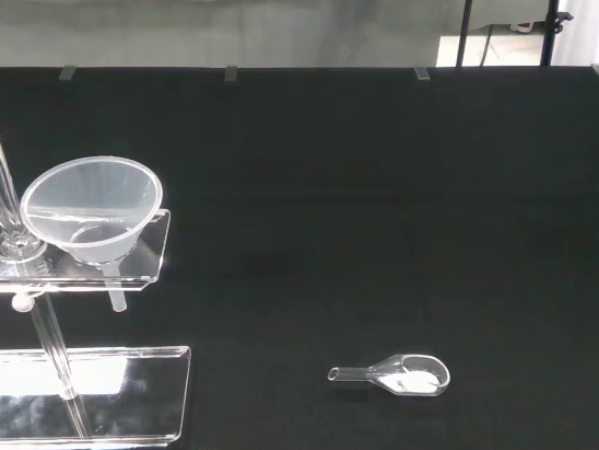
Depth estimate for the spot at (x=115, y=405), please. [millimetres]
Its depth is about 571 mm.

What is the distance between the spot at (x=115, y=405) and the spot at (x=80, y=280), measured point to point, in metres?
roughly 0.171 m

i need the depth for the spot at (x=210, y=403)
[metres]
Around 0.574 m.

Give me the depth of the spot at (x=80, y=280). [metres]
That's 0.446 m.

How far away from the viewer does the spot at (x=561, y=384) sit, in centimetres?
It's 59.5 cm away.

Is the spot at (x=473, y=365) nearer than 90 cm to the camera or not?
yes

